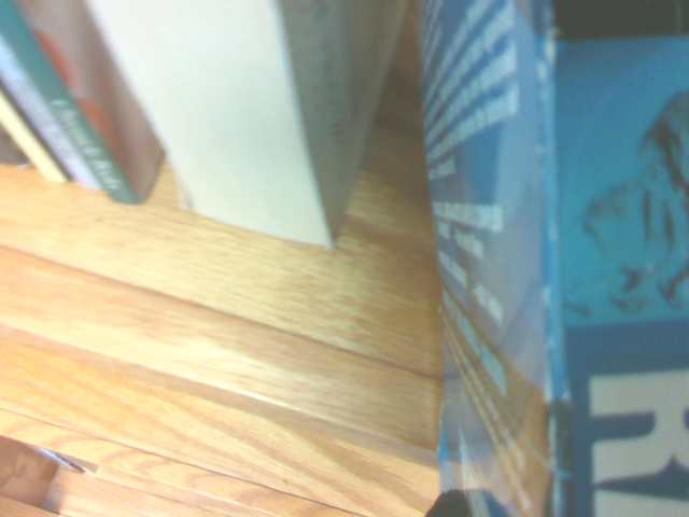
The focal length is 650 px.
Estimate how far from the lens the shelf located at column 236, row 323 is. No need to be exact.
around 168 millimeters

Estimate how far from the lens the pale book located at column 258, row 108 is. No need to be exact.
around 137 millimeters

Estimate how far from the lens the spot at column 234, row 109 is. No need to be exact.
around 139 millimeters

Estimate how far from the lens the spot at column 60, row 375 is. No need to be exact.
around 479 millimeters

